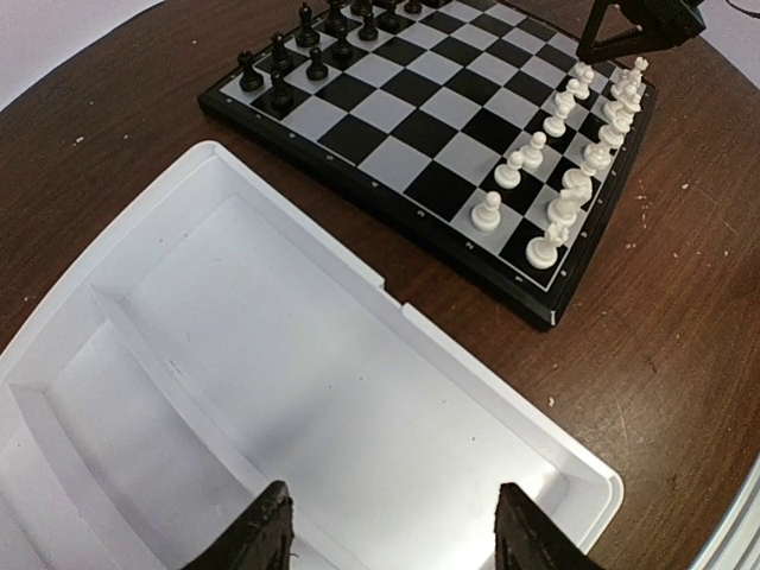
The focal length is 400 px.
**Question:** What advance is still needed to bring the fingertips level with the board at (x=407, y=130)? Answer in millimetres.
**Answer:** Still 194 mm.

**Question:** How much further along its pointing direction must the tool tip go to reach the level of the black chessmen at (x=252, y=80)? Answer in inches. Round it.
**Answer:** 9 in or so.

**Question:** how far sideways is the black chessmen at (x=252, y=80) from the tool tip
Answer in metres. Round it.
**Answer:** Something like 0.10 m left.

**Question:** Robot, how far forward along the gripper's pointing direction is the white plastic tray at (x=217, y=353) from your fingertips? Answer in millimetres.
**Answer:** Looks like 101 mm.

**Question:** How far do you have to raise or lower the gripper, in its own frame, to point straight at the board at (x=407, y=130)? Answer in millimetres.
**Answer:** Move 85 mm up.

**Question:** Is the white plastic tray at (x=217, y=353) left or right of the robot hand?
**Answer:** Left for the white plastic tray at (x=217, y=353).

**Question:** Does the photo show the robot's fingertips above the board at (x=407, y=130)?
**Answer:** No.

